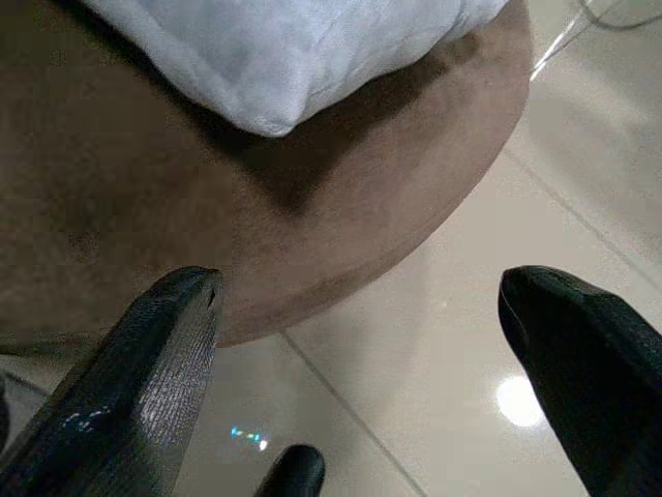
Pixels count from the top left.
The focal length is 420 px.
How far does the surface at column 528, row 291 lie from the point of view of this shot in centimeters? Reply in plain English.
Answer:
8.8 centimeters or so.
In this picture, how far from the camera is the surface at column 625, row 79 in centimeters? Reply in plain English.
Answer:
91.7 centimeters from the camera.
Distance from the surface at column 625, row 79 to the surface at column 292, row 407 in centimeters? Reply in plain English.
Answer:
I get 97.5 centimeters.
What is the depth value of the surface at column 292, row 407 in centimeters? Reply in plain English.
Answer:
Maybe 60.6 centimeters.
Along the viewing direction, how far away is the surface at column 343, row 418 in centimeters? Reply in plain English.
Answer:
Estimated at 60.8 centimeters.
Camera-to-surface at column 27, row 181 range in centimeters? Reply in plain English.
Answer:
Close to 24.9 centimeters.
